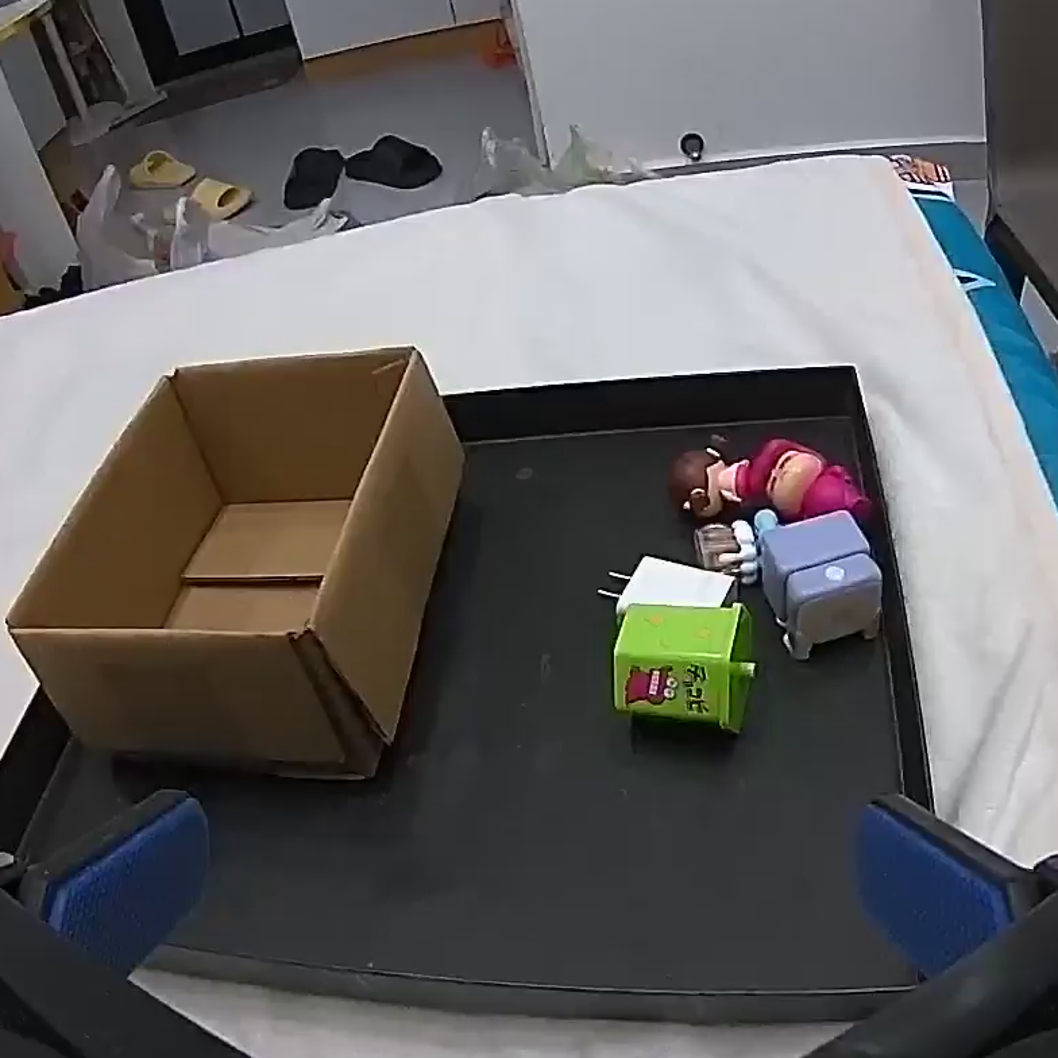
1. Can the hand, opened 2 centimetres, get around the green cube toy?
no
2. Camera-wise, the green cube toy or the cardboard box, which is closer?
green cube toy
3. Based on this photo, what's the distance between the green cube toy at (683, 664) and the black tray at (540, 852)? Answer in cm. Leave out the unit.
9.3
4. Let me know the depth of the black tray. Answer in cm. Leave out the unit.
38.7
